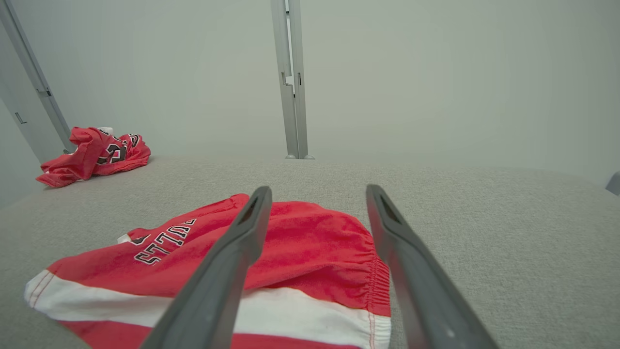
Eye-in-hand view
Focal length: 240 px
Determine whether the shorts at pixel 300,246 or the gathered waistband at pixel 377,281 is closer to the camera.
the gathered waistband

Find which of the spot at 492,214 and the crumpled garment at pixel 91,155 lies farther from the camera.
the crumpled garment at pixel 91,155

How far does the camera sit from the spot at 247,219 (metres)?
~0.089 m

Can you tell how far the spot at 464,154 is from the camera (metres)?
~0.702 m

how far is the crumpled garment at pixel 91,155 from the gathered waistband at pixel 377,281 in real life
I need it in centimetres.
~53.9 cm

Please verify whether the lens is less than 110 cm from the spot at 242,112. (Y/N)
Y

